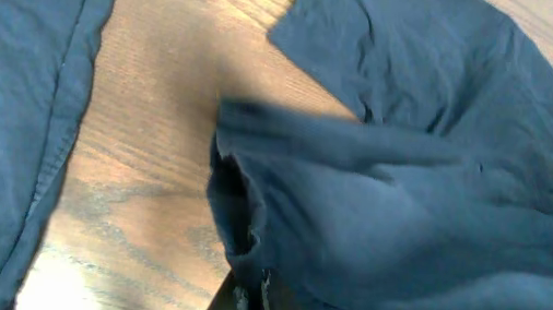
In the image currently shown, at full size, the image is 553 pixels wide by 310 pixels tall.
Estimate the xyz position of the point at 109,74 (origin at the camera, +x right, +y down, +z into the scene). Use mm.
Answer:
(-141, -68, 291)

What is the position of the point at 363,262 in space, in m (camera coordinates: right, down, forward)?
(0.073, 0.091, 0.304)

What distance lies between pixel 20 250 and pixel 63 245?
0.092 ft

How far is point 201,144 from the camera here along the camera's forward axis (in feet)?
1.01

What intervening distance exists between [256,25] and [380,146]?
0.17 meters

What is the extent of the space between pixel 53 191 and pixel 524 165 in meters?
0.45

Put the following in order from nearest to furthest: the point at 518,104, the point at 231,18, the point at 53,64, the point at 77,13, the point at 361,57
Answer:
the point at 53,64 → the point at 77,13 → the point at 231,18 → the point at 361,57 → the point at 518,104

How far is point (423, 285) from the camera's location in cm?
30.9

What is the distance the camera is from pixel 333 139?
1.090 feet

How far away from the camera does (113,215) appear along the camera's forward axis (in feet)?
0.87

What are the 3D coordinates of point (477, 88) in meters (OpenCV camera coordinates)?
(0.222, -0.073, 0.407)

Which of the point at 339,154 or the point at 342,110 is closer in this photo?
the point at 339,154

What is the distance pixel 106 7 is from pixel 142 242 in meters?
0.20

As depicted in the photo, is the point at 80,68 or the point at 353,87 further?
the point at 353,87

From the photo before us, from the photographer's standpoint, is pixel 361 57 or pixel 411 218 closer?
pixel 411 218

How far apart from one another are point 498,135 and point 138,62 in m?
0.37

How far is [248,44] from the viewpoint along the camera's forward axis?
1.150ft

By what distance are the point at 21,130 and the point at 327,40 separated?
0.29 meters

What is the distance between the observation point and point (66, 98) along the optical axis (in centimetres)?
25.8

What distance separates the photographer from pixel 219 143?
0.31 meters

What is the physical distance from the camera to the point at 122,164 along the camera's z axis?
10.95 inches

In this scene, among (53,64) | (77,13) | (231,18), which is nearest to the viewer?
(53,64)

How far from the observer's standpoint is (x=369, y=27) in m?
0.40
